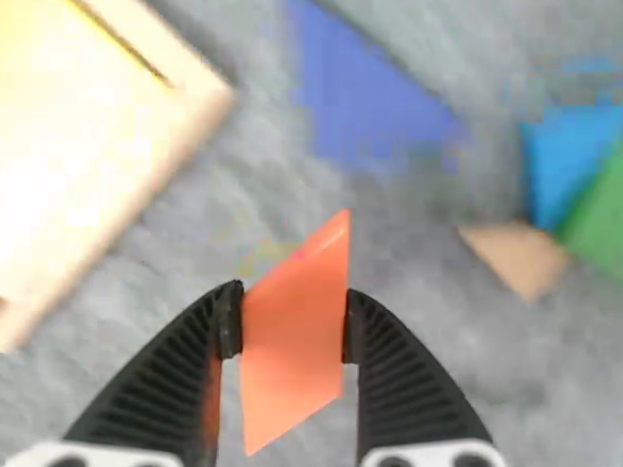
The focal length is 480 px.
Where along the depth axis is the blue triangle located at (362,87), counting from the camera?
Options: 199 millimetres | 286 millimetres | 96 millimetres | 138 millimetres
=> 138 millimetres
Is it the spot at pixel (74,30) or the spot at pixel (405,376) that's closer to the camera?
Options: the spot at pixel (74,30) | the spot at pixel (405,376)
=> the spot at pixel (405,376)
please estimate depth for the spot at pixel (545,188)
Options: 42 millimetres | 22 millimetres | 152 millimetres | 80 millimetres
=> 152 millimetres
